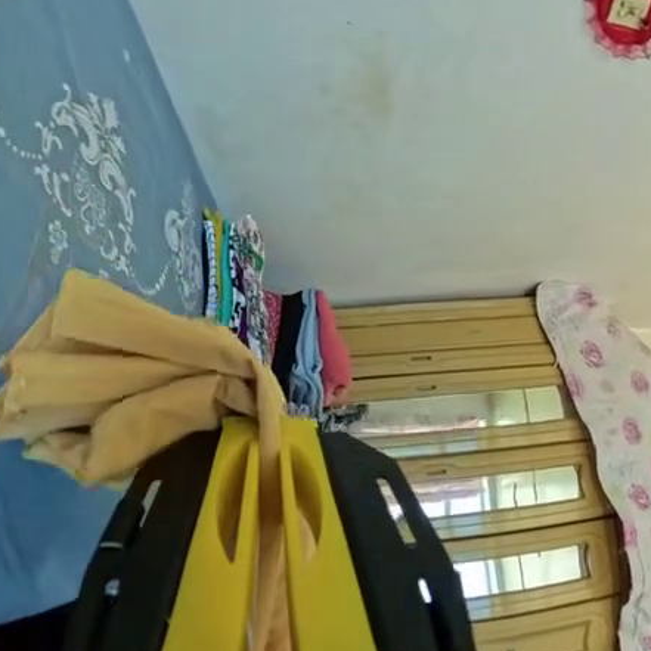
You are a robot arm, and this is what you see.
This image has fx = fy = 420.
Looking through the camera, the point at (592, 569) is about 5.6 ft away.
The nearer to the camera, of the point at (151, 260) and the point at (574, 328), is the point at (151, 260).
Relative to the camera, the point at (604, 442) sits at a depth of 6.2 ft.
